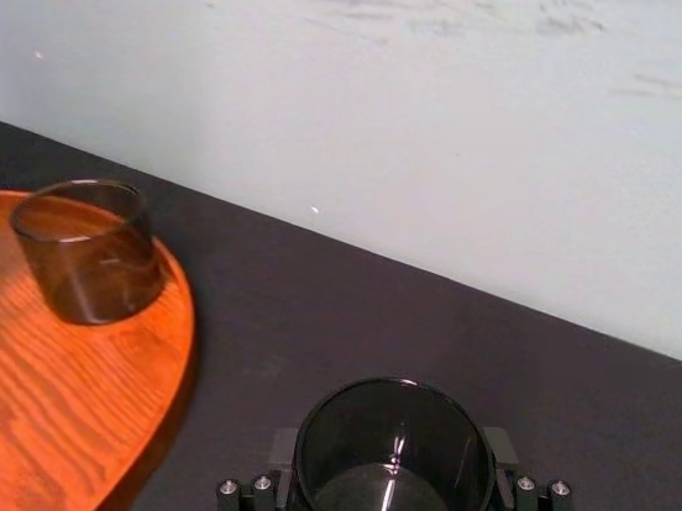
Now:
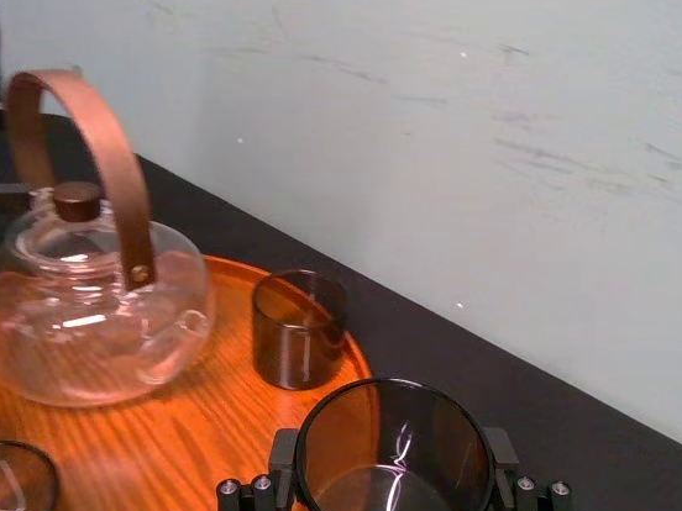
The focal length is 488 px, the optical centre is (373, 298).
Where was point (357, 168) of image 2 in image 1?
[169, 63]
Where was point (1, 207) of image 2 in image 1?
out of view
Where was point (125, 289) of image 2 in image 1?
out of view
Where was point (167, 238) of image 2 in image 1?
out of view
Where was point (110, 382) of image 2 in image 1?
out of view
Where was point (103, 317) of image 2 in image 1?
out of view
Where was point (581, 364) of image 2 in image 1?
[446, 251]
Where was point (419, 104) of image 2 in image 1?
out of view
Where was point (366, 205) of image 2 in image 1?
[190, 109]
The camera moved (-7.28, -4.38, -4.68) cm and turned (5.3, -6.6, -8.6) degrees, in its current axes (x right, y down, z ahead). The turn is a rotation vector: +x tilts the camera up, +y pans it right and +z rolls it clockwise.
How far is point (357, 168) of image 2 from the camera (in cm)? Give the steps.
In image 1: (169, 63)
Lens distortion: small
Corrected for the turn = (169, 63) rotated by (-5.3, 6.6, 8.6) degrees = (270, 102)
Parallax in x = 270 - 357 = -87 px
Pixels from centre = 270 - 373 = -103 px
Depth = (focal length * move right - pixels from centre * move ahead) / parallax = (488 * (-7.28) - (-103) * (-4.68)) / (-87) = (-3552.64 - 482.04) / (-87) = -4034.68 / (-87) = 46.4 cm
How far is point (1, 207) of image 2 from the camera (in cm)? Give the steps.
In image 1: out of view, so can't triangulate
Estimated depth ~ 29.3 cm
